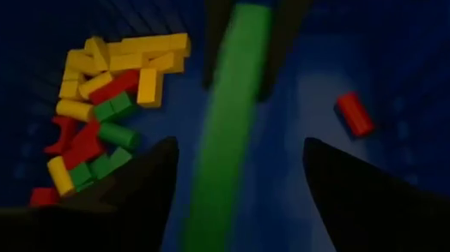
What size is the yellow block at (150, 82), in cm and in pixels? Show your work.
True size ≈ 6.6 cm
Endpoints: (148, 107), (152, 68)
Apparent size = √((152 − 148)² + (107 − 68)²) = 39 px
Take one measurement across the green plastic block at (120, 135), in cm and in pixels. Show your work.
True size ≈ 6.8 cm
Endpoints: (99, 128), (139, 143)
Apparent size = √((139 − 99)² + (143 − 128)²) = 43 px
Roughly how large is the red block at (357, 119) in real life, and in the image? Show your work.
True size ≈ 6.1 cm
Endpoints: (344, 95), (366, 134)
Apparent size = √((366 − 344)² + (134 − 95)²) = 45 px
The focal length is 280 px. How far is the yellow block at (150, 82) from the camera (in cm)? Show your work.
Depth = focal length × true size ÷ apparent size = 280 × 6.6 ÷ 39 = 47.4 cm
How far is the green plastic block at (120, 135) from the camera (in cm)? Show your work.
Depth = focal length × true size ÷ apparent size = 280 × 6.8 ÷ 43 = 44.3 cm
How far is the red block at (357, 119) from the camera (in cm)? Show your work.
Depth = focal length × true size ÷ apparent size = 280 × 6.1 ÷ 45 = 38.0 cm
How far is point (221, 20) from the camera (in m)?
0.110
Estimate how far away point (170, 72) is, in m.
0.483
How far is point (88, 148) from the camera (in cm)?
44.1
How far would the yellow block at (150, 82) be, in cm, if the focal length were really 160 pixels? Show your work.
Depth = focal length × true size ÷ apparent size = 160 × 6.6 ÷ 39 = 27.1 cm
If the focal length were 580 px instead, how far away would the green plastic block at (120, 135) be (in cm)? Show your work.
Depth = focal length × true size ÷ apparent size = 580 × 6.8 ÷ 43 = 91.7 cm
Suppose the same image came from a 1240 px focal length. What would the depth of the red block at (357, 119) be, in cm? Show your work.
Depth = focal length × true size ÷ apparent size = 1240 × 6.1 ÷ 45 = 168.1 cm
